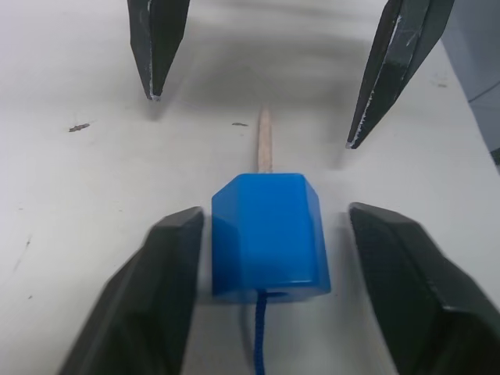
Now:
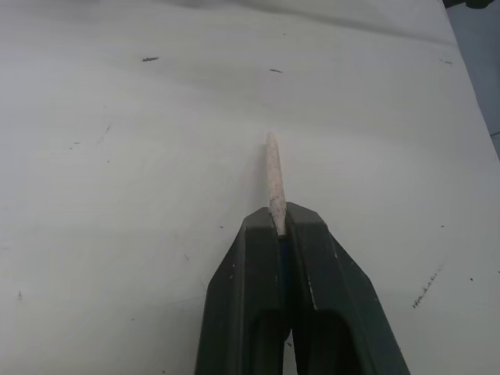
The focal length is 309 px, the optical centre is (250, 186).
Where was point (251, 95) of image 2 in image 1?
[214, 166]
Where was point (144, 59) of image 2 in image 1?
[71, 129]
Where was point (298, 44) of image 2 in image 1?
[266, 81]
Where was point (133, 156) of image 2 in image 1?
[66, 285]
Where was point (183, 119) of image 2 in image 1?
[128, 215]
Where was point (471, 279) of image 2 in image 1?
out of view
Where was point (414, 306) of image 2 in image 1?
out of view
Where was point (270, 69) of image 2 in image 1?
[235, 123]
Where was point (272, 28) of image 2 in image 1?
[232, 61]
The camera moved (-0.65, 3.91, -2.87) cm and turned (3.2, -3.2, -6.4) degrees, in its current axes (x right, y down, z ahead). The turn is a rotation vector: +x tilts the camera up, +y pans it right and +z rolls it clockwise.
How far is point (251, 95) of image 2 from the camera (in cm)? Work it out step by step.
Same point in image 1: (214, 166)
Lens distortion: small
Corrected for the turn = (214, 166) rotated by (-3.2, 3.2, 6.4) degrees = (233, 180)
Parallax in y = 180 - 95 = 85 px
Pixels from centre = 180 - 186 = -6 px
Depth = (focal length * move down - pixels from centre * move ahead) / parallax = (309 * 3.91 - (-6) * (-2.87)) / 85 = (1208.19 - 17.22) / 85 = 1190.97 / 85 = 14.0 cm
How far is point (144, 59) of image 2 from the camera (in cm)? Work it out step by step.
Same point in image 1: (71, 129)
Lens distortion: small
Corrected for the turn = (71, 129) rotated by (-3.2, 3.2, 6.4) degrees = (101, 130)
Parallax in y = 130 - 59 = 71 px
Pixels from centre = 130 - 186 = -56 px
Depth = (focal length * move down - pixels from centre * move ahead) / parallax = (309 * 3.91 - (-56) * (-2.87)) / 71 = (1208.19 - 160.72) / 71 = 1047.47 / 71 = 14.8 cm
